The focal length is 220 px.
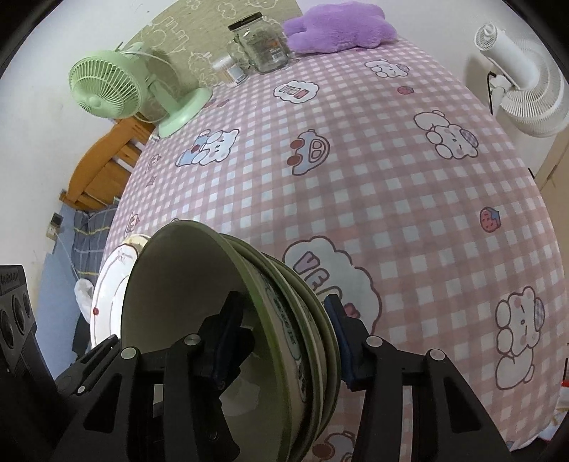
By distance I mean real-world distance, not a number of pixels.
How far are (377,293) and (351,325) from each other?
0.068 metres

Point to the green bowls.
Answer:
(249,320)

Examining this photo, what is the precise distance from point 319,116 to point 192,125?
0.940 feet

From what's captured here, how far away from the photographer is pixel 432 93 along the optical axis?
0.182 metres

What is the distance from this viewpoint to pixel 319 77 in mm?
274

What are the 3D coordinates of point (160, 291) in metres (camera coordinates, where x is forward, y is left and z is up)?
(0.116, 0.074, -0.029)

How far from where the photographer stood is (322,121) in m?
0.229

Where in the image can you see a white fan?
(523, 78)

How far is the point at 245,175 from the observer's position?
244mm

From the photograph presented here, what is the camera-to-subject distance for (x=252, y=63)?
33.3 cm

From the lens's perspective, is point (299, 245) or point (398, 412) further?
point (299, 245)

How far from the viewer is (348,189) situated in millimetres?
183

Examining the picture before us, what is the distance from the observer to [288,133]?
243mm

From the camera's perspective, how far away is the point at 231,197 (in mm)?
238

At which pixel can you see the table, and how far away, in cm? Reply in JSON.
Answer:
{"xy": [391, 178], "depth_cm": 16.9}

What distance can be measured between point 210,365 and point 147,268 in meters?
0.071

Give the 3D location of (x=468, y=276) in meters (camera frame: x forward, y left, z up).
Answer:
(0.116, -0.136, -0.024)

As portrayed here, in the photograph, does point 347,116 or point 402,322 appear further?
point 347,116

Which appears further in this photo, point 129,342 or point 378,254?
point 378,254

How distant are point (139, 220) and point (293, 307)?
0.361m
